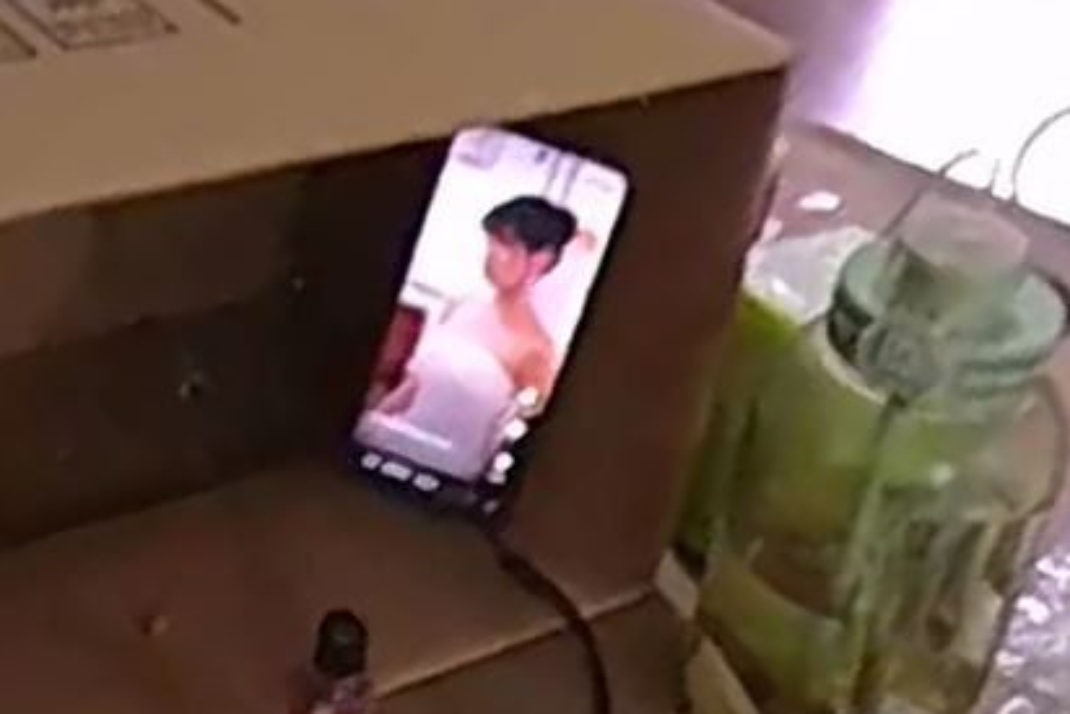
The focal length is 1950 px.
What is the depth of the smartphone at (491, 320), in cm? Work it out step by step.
Edges: (546, 141), (418, 496)
Physical size across the view: about 15.3 cm
Size in pixels = sqrt((546 - 418)^2 + (496 - 141)^2) = 377 px
Distance = focal length * physical size / size in pixels = 1950 * 15.3 / 377 = 79.1 cm
